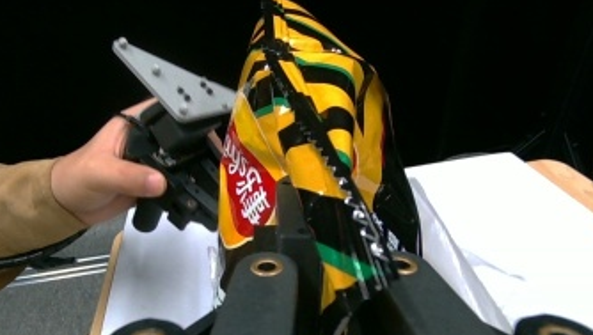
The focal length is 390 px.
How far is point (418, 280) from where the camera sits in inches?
2.69

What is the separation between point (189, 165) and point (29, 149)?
40.81 inches

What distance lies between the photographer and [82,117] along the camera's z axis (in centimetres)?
104.7

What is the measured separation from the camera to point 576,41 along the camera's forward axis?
3.854ft

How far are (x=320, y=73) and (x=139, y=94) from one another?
1048 millimetres

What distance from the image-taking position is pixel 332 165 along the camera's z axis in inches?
3.39

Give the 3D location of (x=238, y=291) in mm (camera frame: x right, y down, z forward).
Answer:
(-10, 21, 63)

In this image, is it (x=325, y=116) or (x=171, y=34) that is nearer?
(x=325, y=116)

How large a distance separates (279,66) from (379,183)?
45 mm

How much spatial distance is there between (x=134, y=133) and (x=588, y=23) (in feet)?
4.343

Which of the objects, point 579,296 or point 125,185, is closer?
point 125,185

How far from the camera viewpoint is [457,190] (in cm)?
46.6

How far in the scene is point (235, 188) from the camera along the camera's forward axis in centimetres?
13.1

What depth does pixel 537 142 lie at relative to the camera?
1368mm

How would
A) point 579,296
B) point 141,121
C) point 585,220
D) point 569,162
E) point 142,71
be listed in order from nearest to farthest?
point 142,71 → point 141,121 → point 579,296 → point 585,220 → point 569,162

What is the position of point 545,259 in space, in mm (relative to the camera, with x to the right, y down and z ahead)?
(236, 88, 373)

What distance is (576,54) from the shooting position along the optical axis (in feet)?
3.878

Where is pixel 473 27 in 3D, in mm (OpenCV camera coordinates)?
(523, -417, 1177)

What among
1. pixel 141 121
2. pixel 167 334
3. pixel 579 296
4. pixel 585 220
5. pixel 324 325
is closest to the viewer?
pixel 167 334

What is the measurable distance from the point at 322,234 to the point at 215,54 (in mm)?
1031

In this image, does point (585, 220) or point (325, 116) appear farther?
point (585, 220)

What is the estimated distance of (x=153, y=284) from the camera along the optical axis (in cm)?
36.0

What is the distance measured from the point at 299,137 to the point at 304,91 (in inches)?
0.61
